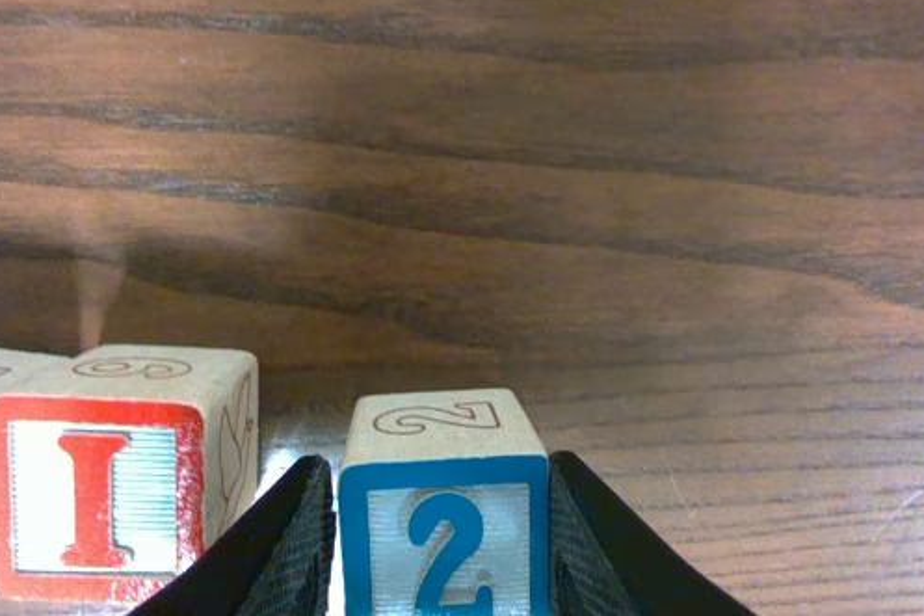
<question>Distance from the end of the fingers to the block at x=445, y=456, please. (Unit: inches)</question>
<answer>0.7 in</answer>
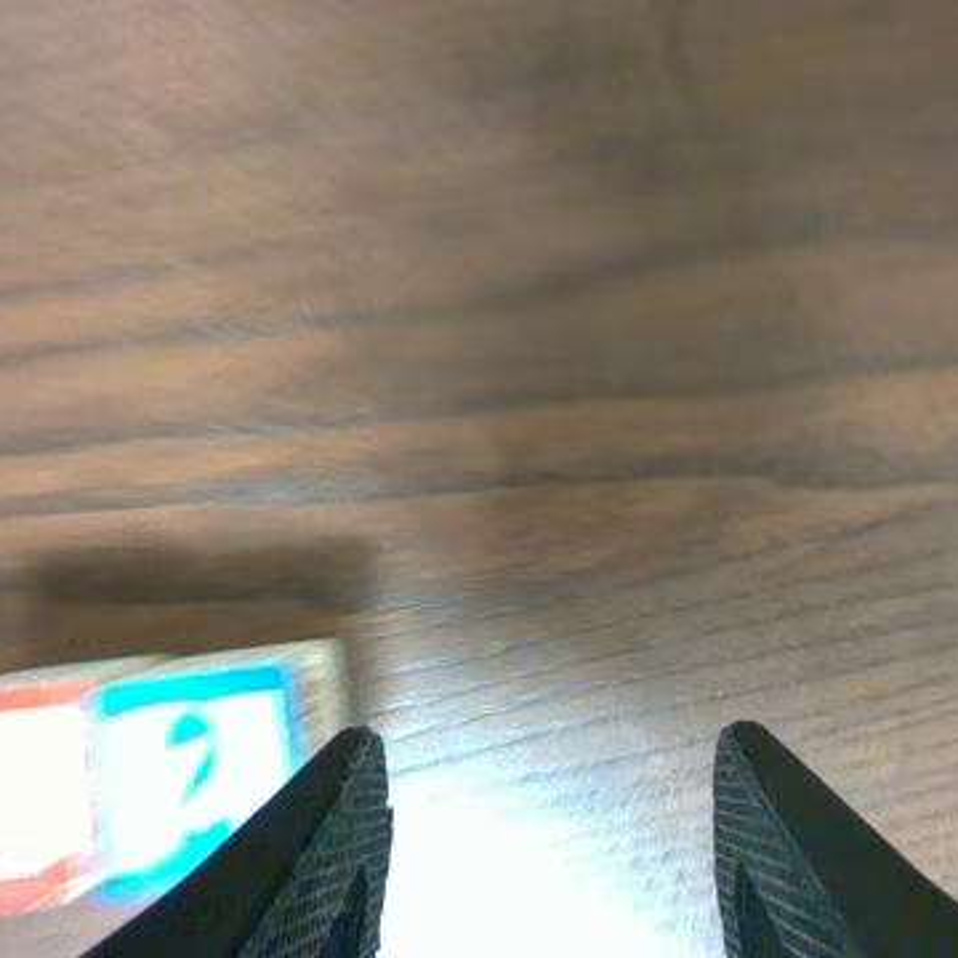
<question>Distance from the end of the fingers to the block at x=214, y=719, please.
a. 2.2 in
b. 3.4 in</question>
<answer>a</answer>
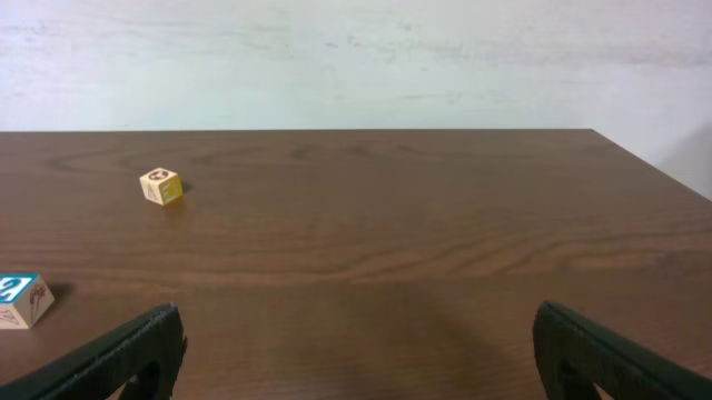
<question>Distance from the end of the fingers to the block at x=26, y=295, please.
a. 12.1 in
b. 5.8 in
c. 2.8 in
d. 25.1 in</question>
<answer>a</answer>
